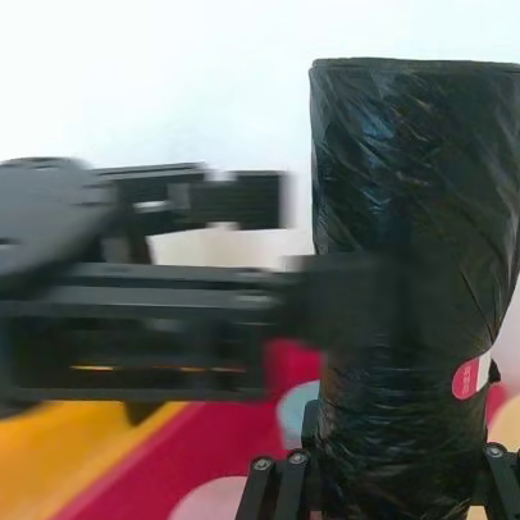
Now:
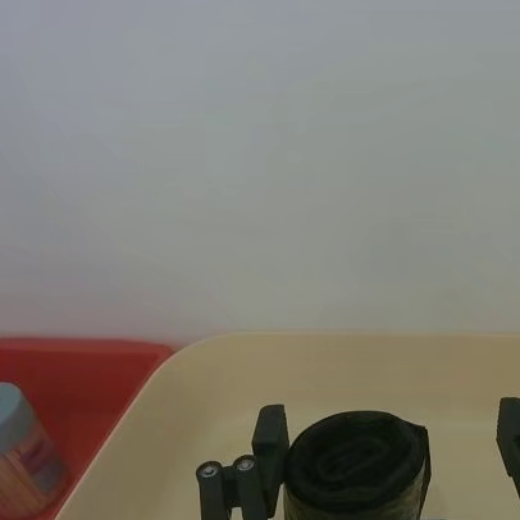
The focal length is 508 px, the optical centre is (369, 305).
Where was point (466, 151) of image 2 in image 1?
out of view
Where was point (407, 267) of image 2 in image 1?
out of view
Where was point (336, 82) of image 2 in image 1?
out of view
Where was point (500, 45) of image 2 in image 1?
out of view
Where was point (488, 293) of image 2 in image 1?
out of view
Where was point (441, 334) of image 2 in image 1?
out of view
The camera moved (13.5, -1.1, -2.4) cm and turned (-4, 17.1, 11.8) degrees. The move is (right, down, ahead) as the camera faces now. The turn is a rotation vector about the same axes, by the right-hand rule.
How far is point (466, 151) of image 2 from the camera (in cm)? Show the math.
In image 1: out of view, so can't triangulate
Depth ≈ 29.0 cm
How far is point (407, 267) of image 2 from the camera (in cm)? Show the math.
In image 1: out of view, so can't triangulate
Depth ≈ 33.6 cm
